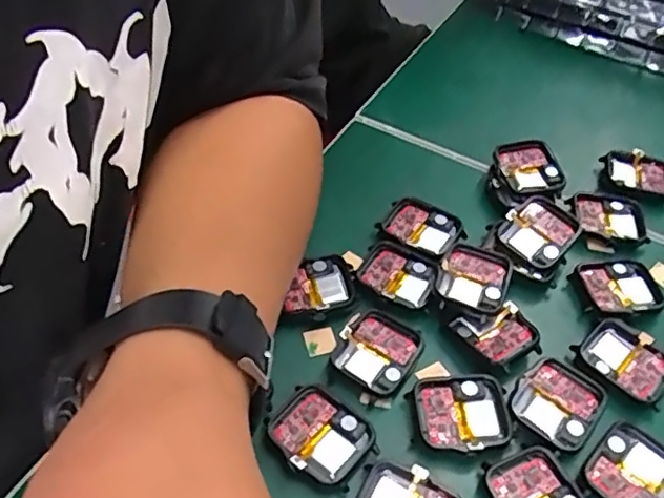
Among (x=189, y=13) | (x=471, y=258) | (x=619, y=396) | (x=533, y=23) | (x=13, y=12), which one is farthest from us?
(x=533, y=23)

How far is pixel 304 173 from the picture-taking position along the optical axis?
332 millimetres

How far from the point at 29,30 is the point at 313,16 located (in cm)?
17.9

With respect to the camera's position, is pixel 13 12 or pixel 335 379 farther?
pixel 335 379

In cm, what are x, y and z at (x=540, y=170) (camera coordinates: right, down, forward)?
(13.3, -5.0, 40.1)

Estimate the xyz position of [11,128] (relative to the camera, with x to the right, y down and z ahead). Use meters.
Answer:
(-0.110, -0.041, 0.215)

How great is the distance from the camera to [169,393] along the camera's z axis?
0.18 metres

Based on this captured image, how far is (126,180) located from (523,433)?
0.700 ft

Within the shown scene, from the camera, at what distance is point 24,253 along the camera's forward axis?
0.803ft

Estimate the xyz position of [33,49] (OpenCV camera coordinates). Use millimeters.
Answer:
(-99, -66, 209)

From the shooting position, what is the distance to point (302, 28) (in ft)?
1.13

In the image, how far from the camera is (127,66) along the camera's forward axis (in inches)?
9.52

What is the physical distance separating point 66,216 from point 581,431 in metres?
0.25

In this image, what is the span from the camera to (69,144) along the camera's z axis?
0.23 m

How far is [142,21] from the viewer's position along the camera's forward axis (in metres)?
0.24

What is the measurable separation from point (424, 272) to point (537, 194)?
9.0 cm

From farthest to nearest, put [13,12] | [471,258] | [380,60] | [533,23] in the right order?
[380,60], [533,23], [471,258], [13,12]

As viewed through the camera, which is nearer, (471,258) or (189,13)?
(189,13)

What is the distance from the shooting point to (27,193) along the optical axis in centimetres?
23.3

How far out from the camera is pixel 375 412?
306mm

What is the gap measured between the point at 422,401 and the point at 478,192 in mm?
170

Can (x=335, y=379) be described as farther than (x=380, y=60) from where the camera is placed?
No

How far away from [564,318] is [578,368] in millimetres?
39
